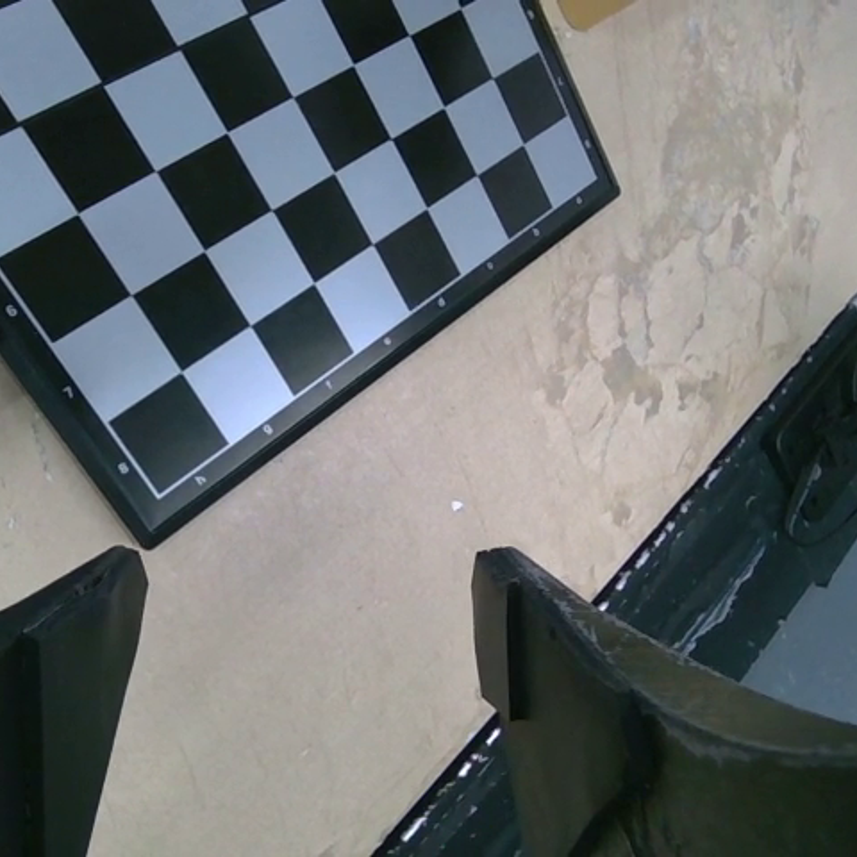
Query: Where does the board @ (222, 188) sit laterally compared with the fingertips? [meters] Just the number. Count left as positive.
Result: +0.042
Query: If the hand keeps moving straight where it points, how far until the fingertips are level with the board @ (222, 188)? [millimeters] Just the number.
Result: 174
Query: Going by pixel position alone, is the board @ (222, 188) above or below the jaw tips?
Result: above
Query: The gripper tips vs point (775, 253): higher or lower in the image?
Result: lower
